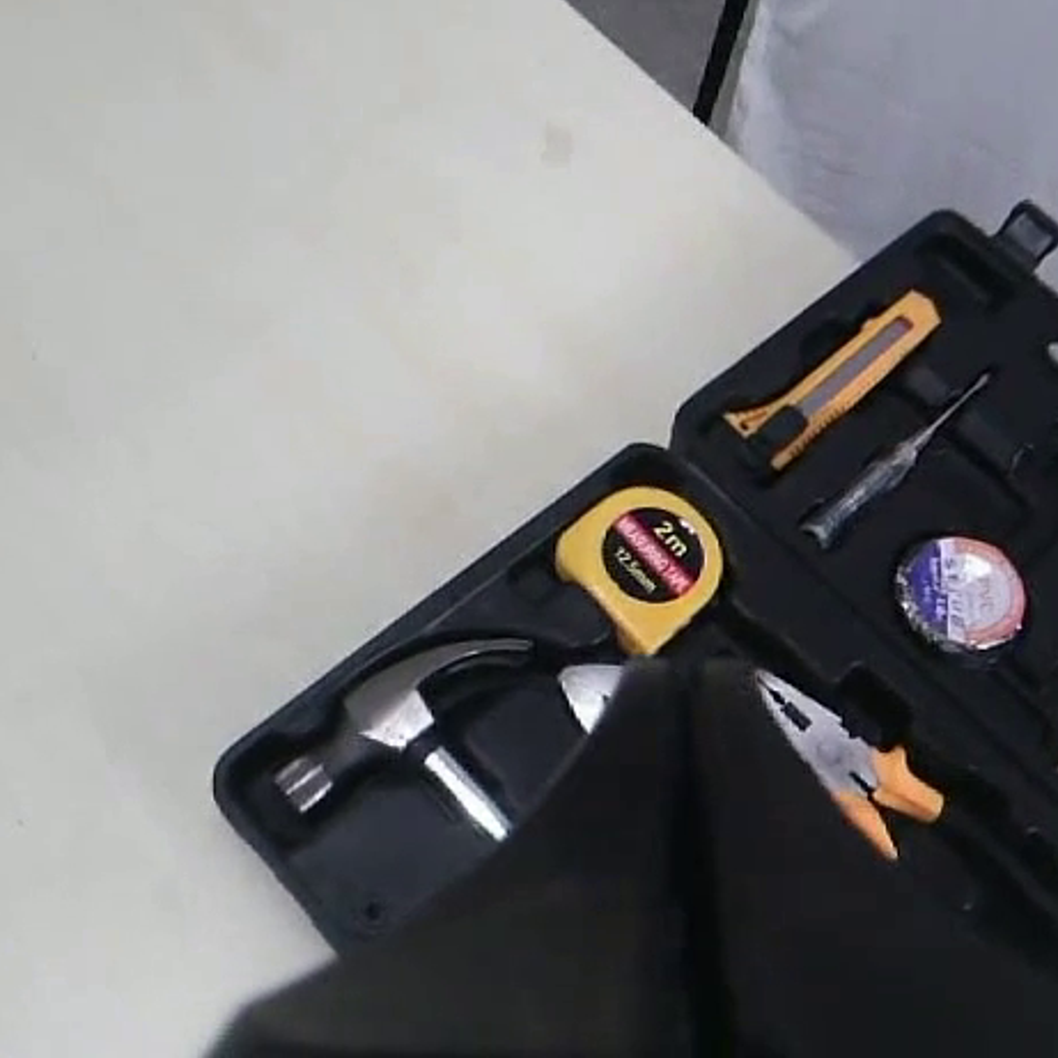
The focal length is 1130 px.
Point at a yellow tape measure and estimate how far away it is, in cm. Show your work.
Location: (639, 551)
Edges: (597, 506), (694, 617)
Span in pixels = √((694 - 597)² + (617 - 506)²) = 147 px
Real span ≈ 5.8 cm
Depth = focal length × real span / span in pixels = 1130 × 5.8 / 147 = 44.6 cm
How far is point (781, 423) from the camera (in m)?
0.50
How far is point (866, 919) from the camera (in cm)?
7.0
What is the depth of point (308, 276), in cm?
50.9
